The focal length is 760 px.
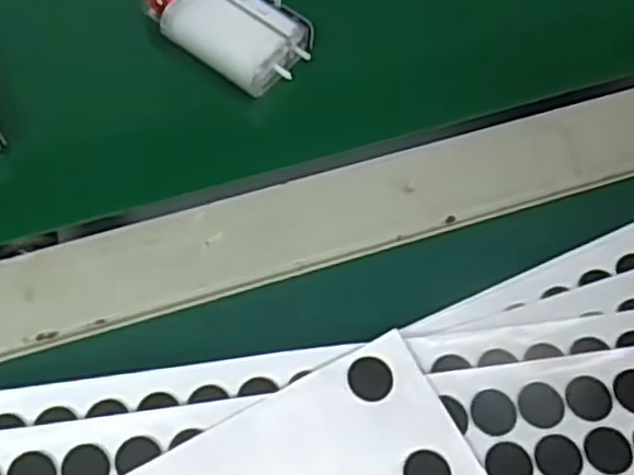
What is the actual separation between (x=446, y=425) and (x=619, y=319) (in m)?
0.080

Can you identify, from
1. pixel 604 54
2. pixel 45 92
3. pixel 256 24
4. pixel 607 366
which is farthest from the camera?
pixel 45 92

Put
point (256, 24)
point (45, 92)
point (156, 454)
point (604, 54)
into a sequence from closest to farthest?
1. point (156, 454)
2. point (256, 24)
3. point (604, 54)
4. point (45, 92)

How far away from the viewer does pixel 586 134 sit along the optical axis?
13.52 inches

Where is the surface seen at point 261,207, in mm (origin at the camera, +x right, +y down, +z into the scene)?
(-23, -13, 310)

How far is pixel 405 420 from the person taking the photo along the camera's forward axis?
251 millimetres

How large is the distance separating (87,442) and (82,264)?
7.7cm

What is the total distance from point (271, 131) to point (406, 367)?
66.5 centimetres

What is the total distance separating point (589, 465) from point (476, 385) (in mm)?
42

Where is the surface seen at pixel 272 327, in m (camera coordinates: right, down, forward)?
(-0.018, 0.034, 0.292)

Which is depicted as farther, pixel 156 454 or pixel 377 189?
pixel 377 189

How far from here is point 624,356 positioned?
27.5cm

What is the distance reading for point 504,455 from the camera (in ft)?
0.837

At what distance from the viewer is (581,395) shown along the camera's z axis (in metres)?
0.267

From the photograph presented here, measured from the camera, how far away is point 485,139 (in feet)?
1.106

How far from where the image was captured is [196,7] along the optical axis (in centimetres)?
33.5

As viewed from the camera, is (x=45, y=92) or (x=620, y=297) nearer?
(x=620, y=297)

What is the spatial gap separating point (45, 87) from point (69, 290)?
24.60 inches

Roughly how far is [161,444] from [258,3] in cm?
19.8

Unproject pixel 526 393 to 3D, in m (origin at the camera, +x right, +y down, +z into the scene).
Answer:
(0.069, 0.052, 0.266)

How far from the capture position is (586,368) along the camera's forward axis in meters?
0.271

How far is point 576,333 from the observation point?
28.0 centimetres

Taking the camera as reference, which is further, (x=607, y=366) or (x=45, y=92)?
(x=45, y=92)
